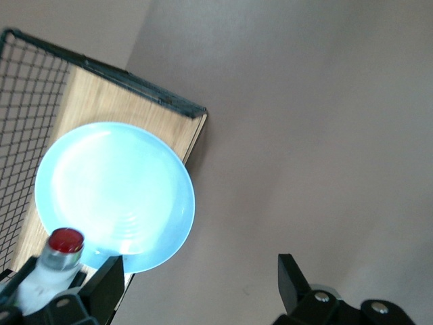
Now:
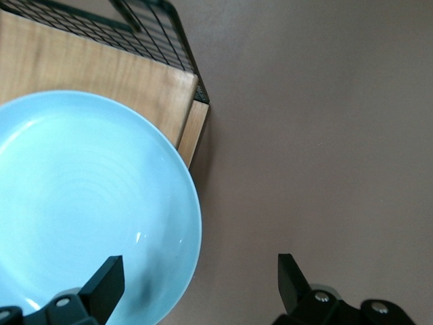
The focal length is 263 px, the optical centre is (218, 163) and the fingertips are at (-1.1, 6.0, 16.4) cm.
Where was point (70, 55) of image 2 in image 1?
[120, 95]
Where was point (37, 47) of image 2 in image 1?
[99, 87]
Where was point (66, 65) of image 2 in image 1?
[117, 100]
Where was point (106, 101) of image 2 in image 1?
[142, 132]
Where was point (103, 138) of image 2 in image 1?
[138, 151]
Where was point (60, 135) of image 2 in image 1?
[110, 145]
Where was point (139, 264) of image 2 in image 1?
[152, 226]
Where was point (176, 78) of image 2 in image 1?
[187, 120]
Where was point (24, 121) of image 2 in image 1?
[88, 135]
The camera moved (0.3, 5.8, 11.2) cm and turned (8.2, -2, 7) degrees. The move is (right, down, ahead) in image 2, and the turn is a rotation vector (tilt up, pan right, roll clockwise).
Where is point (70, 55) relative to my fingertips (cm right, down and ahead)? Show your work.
Match in image 1: (120, 95)
Lens distortion: small
Without the rotation = (120, 95) rotated by (-8.2, 2, -7) degrees = (127, 146)
Shift in y = 146 - 55 = 91 px
Pixels from centre = 146 - 163 = -17 px
Depth = (focal length * move down - pixels from centre * move ahead) / shift = (263 * 5.8 - (-17) * 11.2) / 91 = (1525.4 - (-190.4)) / 91 = 1715.8 / 91 = 18.9 cm
Right of the camera: about -10.7 cm
Down from the camera: about -7.9 cm
From the fingertips = (right, down, depth) - fingertips = (-10.7, -7.9, 18.9) - (-1.1, 6.0, 16.4) = (-9.6, -13.9, 2.5) cm
Between the fingers? no
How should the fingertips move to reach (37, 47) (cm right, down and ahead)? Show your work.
Match in image 1: (99, 87)
Lens distortion: small
Without the rotation = (99, 87) rotated by (-8.2, 2, -7) degrees = (107, 141)
Shift in y = 141 - 47 = 94 px
Pixels from centre = 141 - 163 = -22 px
Depth = (focal length * move down - pixels from centre * move ahead) / shift = (263 * 5.8 - (-22) * 11.2) / 94 = (1525.4 - (-246.4)) / 94 = 1771.8 / 94 = 18.8 cm
Right of the camera: about -13.1 cm
Down from the camera: about -8.4 cm
From the fingertips = (right, down, depth) - fingertips = (-13.1, -8.4, 18.8) - (-1.1, 6.0, 16.4) = (-12.0, -14.4, 2.4) cm
Between the fingers? no
